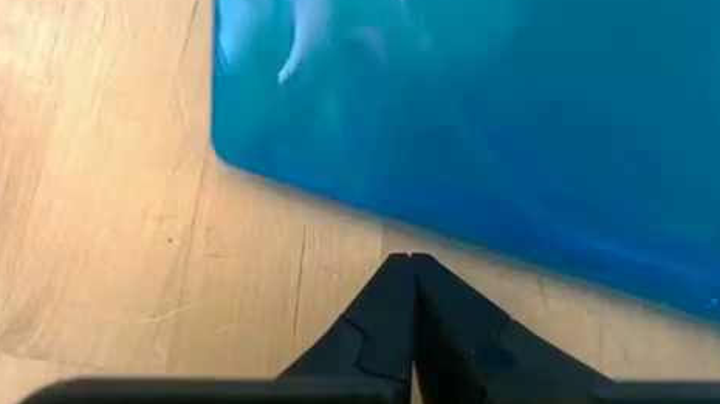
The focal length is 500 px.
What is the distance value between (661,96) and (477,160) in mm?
37

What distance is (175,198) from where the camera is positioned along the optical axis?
0.371ft

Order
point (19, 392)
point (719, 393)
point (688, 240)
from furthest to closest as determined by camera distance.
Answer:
point (19, 392), point (688, 240), point (719, 393)

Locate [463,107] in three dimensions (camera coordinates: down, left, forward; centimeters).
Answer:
(-1.9, -2.1, 10.3)

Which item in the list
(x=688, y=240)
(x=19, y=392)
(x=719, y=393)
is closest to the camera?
(x=719, y=393)

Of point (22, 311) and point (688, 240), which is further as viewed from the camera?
point (22, 311)

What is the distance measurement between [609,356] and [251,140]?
84 mm

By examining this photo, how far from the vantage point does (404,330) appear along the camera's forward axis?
72mm

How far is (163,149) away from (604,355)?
4.05 inches

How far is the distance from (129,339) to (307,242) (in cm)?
4.5

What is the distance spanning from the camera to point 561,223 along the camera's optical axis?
0.10 metres

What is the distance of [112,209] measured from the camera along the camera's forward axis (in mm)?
116

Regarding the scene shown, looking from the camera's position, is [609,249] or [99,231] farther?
[99,231]

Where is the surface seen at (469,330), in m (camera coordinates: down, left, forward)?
(0.018, -0.016, 0.071)

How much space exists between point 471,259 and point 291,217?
0.128 ft

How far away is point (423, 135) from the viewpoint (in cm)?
10.4

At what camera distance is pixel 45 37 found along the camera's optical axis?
0.425 ft

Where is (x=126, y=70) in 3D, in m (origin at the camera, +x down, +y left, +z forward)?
(-0.033, 0.058, 0.123)

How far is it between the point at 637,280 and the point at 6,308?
137mm

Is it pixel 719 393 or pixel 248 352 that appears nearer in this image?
pixel 719 393

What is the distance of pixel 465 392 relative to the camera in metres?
0.07

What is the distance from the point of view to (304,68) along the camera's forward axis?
111 millimetres

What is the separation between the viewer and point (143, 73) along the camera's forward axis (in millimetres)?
122
